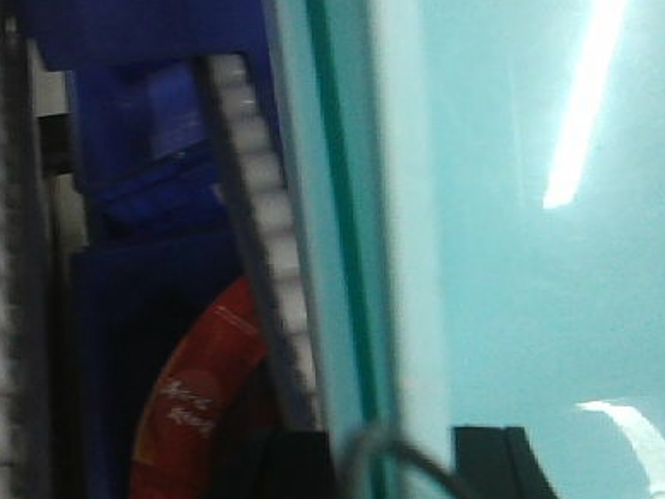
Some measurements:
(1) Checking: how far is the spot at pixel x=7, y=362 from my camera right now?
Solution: Roughly 44.1 cm.
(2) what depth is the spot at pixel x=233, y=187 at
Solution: That's 55.1 cm.
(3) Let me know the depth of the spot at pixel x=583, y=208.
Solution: About 17.9 cm.
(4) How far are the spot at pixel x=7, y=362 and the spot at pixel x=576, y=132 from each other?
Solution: Somewhere around 35.2 cm.
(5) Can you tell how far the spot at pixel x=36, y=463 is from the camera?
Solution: 40.0 cm from the camera.
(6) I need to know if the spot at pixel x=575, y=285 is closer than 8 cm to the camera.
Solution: Nope
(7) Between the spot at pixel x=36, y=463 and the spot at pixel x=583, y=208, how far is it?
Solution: Best guess: 31.0 cm.
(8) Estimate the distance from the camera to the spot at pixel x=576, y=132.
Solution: I'd estimate 17.4 cm.
